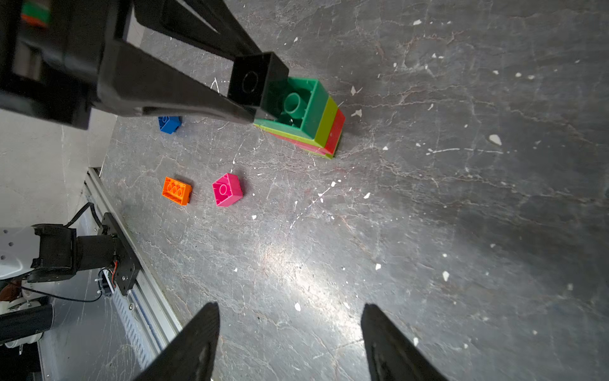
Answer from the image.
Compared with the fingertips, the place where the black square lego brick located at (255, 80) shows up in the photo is higher.
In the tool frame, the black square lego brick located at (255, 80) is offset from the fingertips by 3 cm to the left, 9 cm up and 9 cm forward.
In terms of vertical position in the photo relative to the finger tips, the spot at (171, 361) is further down.
